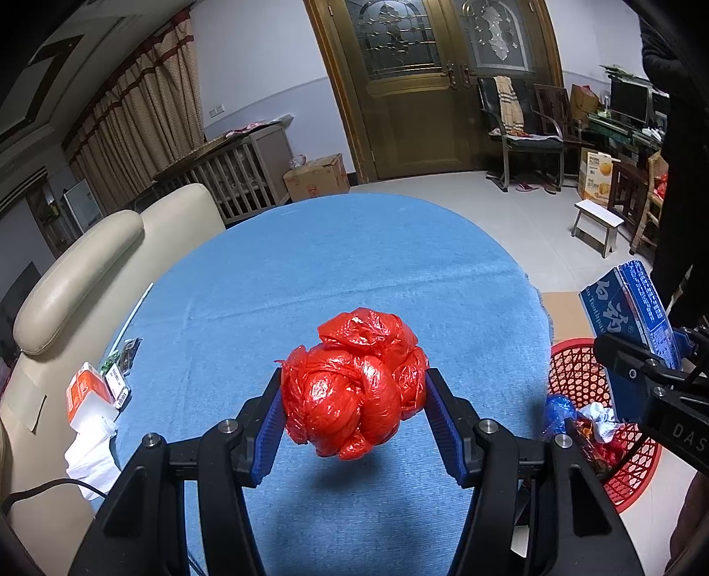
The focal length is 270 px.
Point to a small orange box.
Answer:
[82, 390]

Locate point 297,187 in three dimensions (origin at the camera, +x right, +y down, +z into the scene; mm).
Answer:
(-461, -970, 2090)

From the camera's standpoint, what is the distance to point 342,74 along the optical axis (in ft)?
5.58

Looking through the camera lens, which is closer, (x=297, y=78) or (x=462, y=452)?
(x=462, y=452)

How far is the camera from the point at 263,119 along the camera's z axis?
2000 millimetres

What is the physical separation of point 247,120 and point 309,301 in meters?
2.55

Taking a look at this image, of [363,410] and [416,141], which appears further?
[416,141]

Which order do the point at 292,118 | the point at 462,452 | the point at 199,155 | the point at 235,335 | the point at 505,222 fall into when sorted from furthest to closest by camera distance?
the point at 292,118, the point at 199,155, the point at 505,222, the point at 235,335, the point at 462,452

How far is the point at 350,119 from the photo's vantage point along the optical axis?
199.1 cm

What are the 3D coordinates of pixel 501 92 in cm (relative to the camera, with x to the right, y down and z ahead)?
(120.6, -172.1, 145.5)

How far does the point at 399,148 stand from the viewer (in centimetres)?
216.9

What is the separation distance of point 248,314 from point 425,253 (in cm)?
28.2

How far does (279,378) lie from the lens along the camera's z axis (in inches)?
3.99

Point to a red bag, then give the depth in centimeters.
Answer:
(355,381), 9.6 centimeters

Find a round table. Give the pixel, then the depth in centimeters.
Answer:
[337,266], 42.3 centimeters

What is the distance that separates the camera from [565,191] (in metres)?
1.61

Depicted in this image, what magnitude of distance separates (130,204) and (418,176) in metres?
3.45

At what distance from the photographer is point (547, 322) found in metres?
0.25

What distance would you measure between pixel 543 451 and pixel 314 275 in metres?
0.39

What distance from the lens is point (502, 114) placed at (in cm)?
157.7

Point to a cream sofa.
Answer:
(80,284)
